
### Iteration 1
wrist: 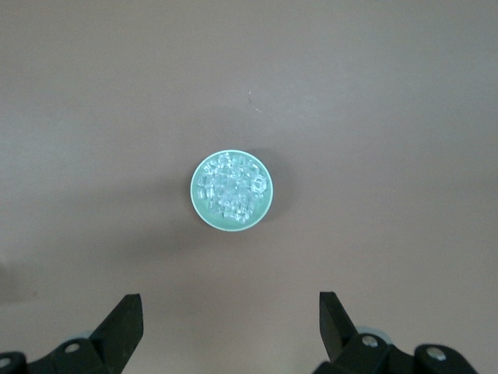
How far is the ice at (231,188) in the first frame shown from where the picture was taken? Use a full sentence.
The distance from the camera to the ice at (231,188) in the first frame shown is 50.8 cm.

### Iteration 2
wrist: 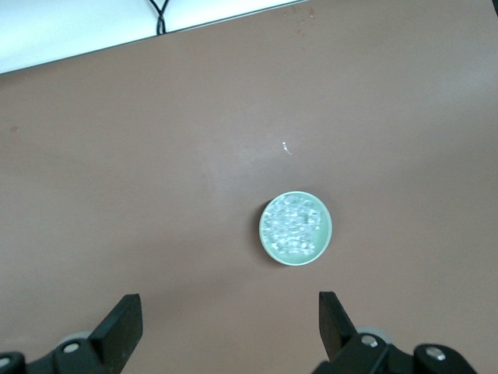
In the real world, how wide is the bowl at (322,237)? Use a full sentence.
The real width of the bowl at (322,237) is roughly 13.5 cm.
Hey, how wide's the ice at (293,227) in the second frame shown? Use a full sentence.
The ice at (293,227) in the second frame shown measures 10.7 cm across.
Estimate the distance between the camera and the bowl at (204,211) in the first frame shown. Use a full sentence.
The depth at the bowl at (204,211) in the first frame shown is 50.5 cm.
